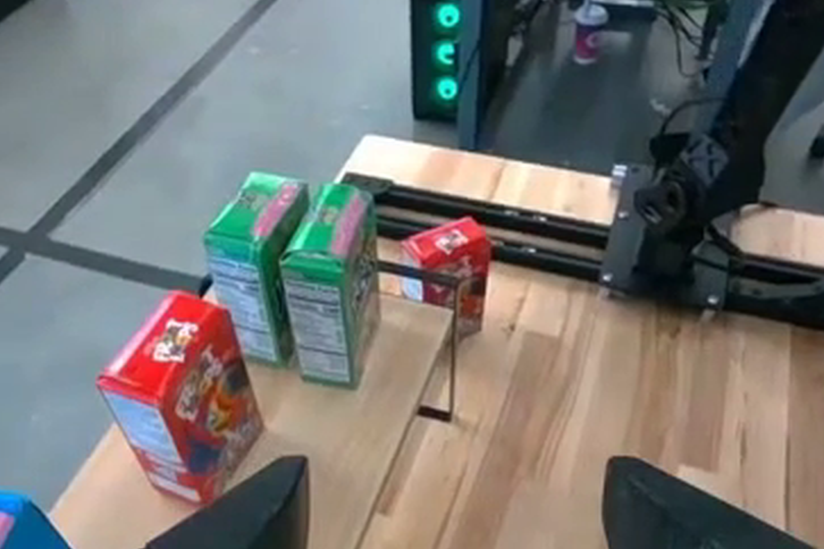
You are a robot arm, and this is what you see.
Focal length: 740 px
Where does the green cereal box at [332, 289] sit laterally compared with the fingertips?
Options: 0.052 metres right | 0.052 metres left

0.052 metres left

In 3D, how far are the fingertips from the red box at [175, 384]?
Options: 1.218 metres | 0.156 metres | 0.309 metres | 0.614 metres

0.309 metres

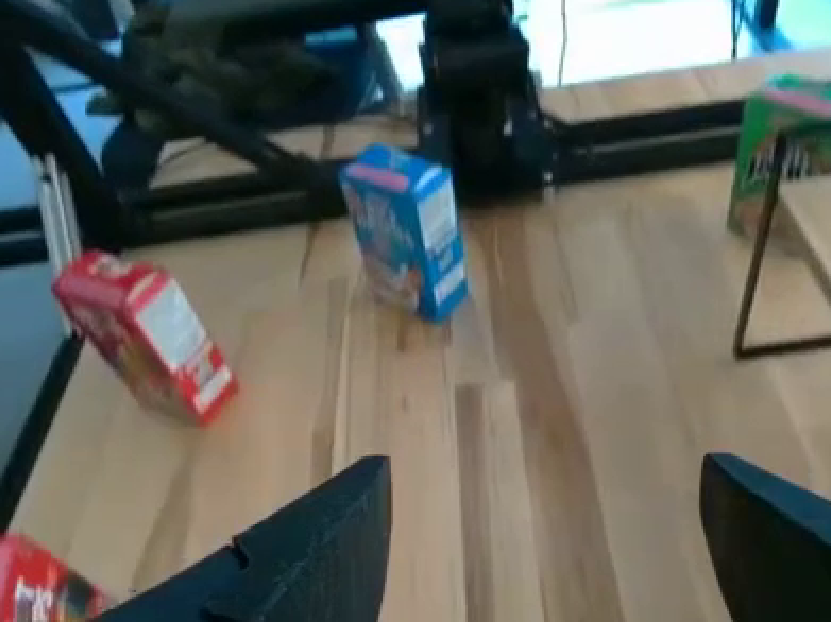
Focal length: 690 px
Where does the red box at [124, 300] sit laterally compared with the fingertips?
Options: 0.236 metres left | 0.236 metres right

0.236 metres left

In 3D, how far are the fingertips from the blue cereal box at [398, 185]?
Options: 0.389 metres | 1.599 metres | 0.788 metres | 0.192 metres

0.389 metres

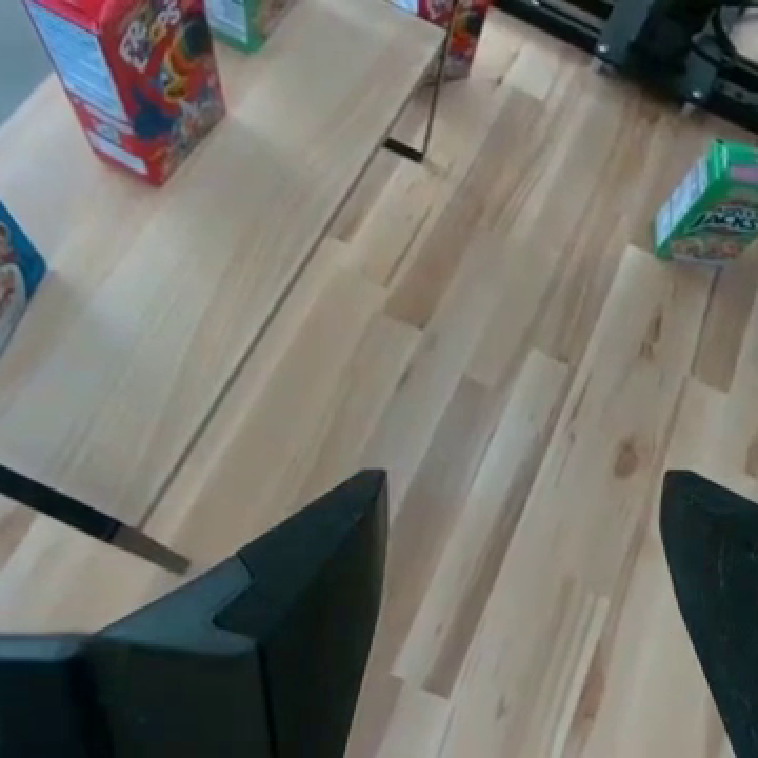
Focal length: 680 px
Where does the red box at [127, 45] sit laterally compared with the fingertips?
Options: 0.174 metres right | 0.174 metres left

0.174 metres left

